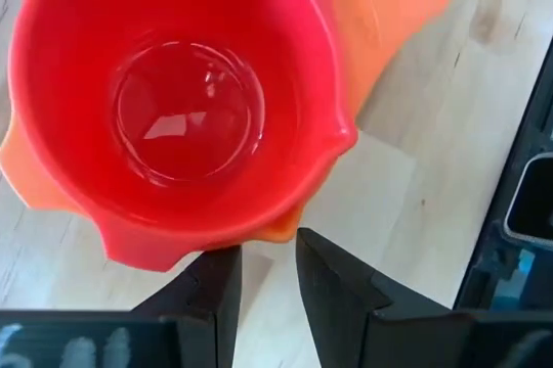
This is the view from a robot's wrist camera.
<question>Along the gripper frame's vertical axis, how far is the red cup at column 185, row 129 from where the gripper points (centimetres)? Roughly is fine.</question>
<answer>You'd move 3 centimetres up.</answer>
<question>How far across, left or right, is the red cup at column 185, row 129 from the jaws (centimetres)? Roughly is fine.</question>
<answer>3 centimetres left, more or less.</answer>
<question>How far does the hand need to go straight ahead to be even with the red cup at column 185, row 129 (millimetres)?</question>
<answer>Approximately 26 millimetres.</answer>
